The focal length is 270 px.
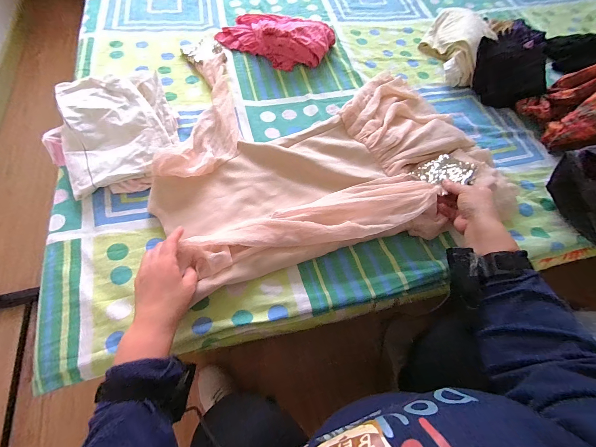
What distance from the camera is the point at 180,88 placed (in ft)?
2.183

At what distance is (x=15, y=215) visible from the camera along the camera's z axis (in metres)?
1.003

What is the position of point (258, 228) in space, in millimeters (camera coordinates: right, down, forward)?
(-69, 9, 468)

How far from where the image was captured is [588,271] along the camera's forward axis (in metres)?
0.589

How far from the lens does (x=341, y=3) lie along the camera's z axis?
2.851 feet

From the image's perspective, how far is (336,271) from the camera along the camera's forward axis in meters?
0.488

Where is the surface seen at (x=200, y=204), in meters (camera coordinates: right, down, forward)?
(-0.187, -0.036, 0.512)

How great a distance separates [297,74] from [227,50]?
20.6 cm

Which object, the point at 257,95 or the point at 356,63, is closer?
the point at 257,95

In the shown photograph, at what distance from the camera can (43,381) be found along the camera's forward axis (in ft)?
1.318

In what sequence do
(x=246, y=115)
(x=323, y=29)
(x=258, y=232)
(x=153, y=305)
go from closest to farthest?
(x=153, y=305), (x=258, y=232), (x=246, y=115), (x=323, y=29)

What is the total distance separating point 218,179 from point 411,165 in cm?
40.2

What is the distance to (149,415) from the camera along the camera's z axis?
295mm

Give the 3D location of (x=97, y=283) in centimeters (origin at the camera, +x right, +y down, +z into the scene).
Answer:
(-33.5, 10.0, 44.9)

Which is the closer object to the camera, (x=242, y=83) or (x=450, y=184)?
(x=450, y=184)

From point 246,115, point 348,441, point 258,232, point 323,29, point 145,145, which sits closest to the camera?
point 348,441

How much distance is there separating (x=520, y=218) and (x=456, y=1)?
2.818 feet

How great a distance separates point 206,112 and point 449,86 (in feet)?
2.103

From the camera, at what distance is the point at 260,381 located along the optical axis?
28.99 inches

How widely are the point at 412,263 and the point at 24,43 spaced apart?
190.1 cm

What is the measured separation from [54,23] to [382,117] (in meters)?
2.044

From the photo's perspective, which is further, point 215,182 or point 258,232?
point 215,182

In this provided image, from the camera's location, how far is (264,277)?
471 mm
